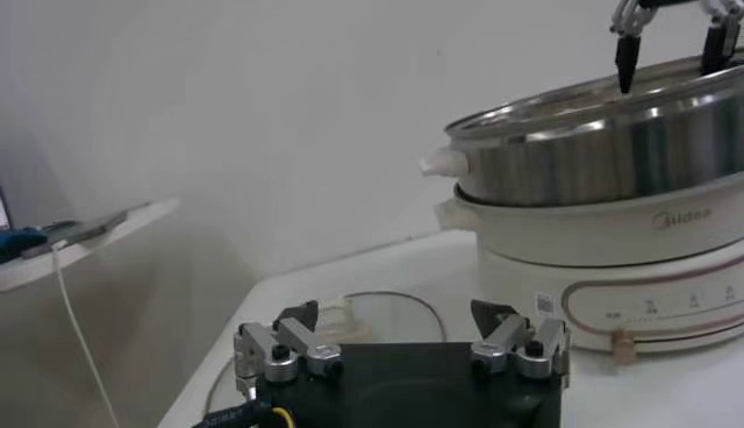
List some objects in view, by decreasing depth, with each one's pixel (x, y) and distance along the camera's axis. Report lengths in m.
white electric cooker: [592, 207], 0.284 m
stainless steel steamer pot: [678, 128], 0.257 m

